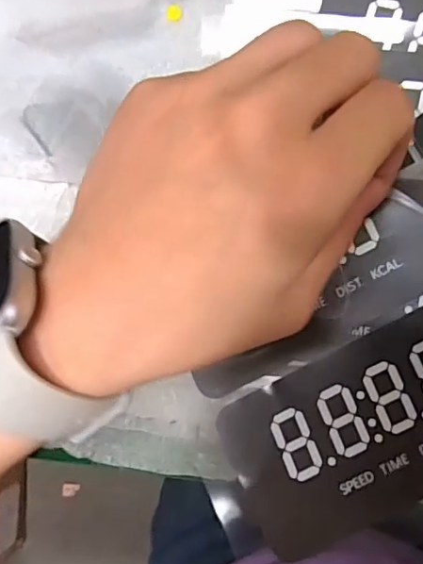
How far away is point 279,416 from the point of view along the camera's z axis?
0.208 m

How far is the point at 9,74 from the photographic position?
23.9cm

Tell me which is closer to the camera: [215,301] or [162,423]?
[215,301]

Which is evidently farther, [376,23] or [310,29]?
[376,23]

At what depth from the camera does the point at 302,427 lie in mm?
205

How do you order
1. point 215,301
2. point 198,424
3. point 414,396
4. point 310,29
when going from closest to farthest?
point 215,301
point 310,29
point 414,396
point 198,424

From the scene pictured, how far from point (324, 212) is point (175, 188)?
0.040 metres

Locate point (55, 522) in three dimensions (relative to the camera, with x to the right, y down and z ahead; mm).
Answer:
(-285, 445, 1099)

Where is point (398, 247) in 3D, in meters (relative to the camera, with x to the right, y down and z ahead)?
(0.070, -0.013, 0.199)

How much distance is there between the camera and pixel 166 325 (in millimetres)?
149

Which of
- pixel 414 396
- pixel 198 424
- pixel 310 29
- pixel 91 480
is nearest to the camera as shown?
pixel 310 29

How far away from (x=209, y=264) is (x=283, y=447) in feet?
0.311

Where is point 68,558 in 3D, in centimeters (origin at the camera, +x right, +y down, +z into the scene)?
(-26.1, 51.2, 110.4)

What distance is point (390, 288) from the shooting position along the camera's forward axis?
200mm

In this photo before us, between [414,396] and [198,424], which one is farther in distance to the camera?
[198,424]

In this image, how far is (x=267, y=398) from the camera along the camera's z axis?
210mm

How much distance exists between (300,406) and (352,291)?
47mm

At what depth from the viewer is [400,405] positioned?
0.648 ft

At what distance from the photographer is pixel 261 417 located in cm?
21.0

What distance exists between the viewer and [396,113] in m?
0.155

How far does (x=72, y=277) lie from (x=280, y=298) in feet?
0.192

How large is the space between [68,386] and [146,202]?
5.4 cm

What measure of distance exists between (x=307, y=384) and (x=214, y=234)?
8.8 centimetres
